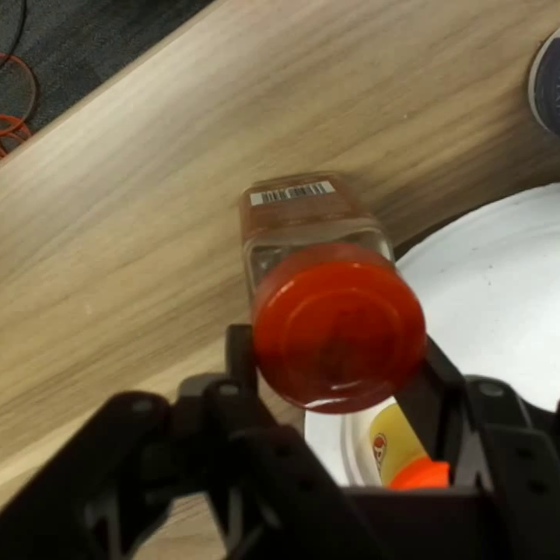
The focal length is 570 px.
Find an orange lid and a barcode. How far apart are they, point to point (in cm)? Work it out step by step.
Orange lid: pixel (339, 316), depth ~ 14.3 cm
Barcode: pixel (311, 189), depth ~ 21.0 cm
Offset across the image ~ 4.3 cm
Depth offset = 21.0 - 14.3 = 6.7 cm
Distance = sqrt(offset across the image**2 + depth offset**2) = sqrt(4.3**2 + 6.7**2) = 8.0 cm
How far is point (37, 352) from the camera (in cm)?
27.4
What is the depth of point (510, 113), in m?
0.223
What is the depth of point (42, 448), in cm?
29.6
